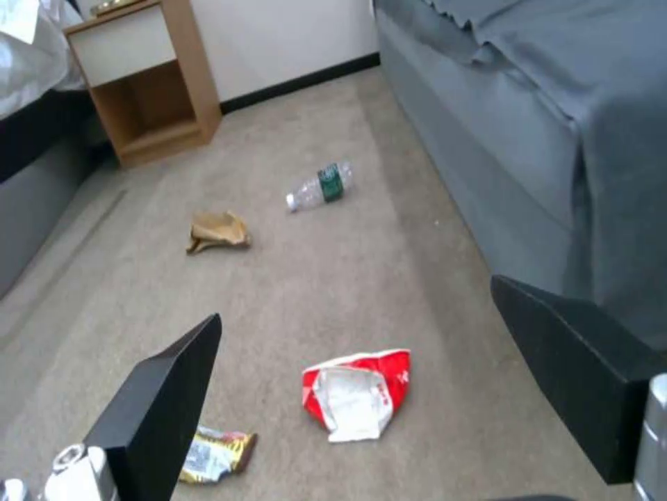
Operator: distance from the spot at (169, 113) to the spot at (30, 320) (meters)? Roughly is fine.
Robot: 1.01 m
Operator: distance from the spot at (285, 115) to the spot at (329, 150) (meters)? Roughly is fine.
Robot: 0.44 m
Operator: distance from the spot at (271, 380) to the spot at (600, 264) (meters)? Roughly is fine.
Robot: 0.43 m
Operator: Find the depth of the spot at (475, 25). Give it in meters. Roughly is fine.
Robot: 0.43 m
